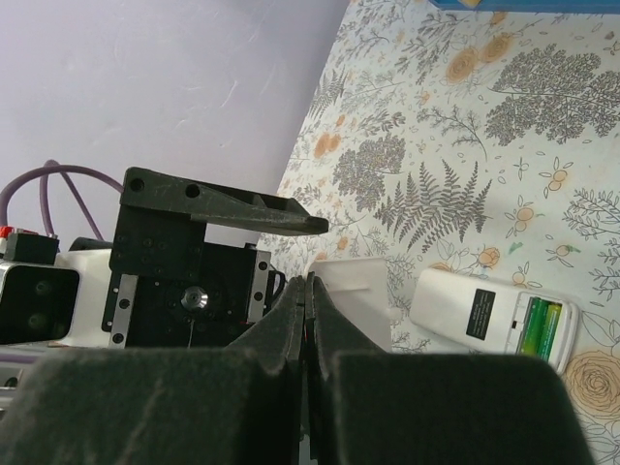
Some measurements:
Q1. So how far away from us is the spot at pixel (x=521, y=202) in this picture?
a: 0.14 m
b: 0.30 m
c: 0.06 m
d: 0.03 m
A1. b: 0.30 m

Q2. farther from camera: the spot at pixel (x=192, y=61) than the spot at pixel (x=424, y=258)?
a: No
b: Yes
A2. b: Yes

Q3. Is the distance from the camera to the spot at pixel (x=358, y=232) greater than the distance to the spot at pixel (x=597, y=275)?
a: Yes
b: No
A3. a: Yes

